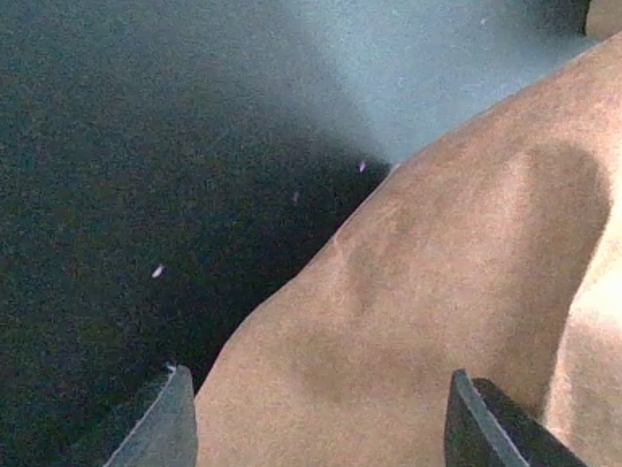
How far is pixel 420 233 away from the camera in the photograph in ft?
0.384

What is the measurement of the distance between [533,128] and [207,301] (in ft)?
0.266

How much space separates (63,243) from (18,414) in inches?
1.25

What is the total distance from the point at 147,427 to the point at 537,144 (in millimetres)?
78

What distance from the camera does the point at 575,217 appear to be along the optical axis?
0.099 m

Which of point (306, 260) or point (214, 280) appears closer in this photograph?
point (214, 280)

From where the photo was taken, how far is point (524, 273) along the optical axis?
102mm

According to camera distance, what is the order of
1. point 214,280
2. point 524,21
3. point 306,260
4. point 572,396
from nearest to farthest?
1. point 572,396
2. point 214,280
3. point 306,260
4. point 524,21

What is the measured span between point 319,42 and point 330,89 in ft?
0.045

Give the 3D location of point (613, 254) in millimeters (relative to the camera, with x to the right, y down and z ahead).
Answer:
(45, 3, 95)

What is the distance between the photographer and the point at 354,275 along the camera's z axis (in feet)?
0.399

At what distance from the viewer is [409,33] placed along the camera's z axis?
0.192 meters

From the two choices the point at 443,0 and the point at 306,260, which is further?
the point at 443,0

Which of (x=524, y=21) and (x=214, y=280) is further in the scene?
(x=524, y=21)

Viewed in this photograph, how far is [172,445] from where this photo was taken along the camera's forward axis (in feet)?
0.279

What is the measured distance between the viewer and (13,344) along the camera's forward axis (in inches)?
4.37

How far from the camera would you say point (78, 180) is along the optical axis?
11.3 centimetres

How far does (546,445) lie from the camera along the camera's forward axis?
0.229 feet

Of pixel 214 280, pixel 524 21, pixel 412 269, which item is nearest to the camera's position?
pixel 412 269

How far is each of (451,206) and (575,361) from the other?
35 mm

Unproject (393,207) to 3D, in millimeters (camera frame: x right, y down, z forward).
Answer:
(16, -5, 126)

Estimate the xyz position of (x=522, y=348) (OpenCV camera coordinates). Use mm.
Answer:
(33, 18, 98)
